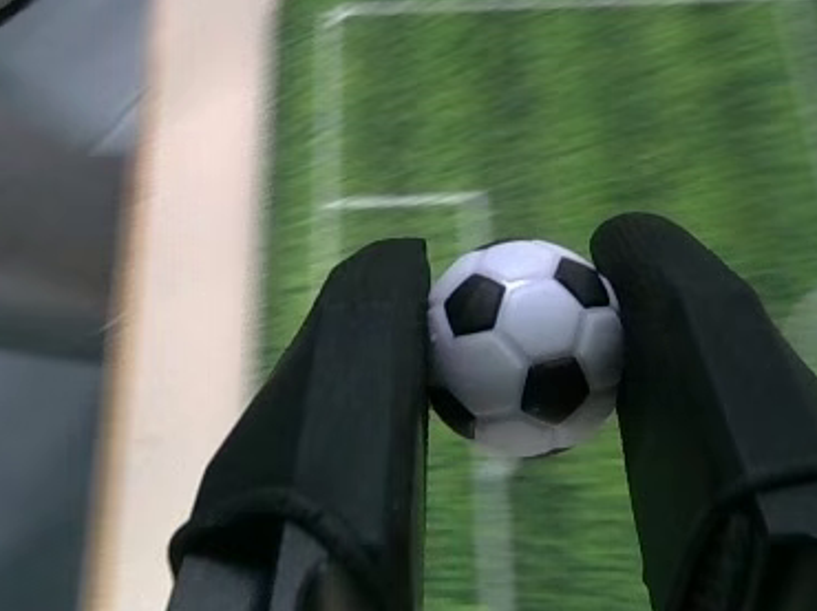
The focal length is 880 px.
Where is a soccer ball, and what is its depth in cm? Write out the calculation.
Pixel: (524, 345)
Endpoints: (525, 241), (525, 457)
Apparent size = 457 - 241 = 216 px
Real size ≈ 2.2 cm
Distance from the camera = focal length × real size / apparent size = 880 × 2.2 / 216 = 9.0 cm
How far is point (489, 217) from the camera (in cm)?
18.1
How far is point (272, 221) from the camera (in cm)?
18.2
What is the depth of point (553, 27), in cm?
20.0
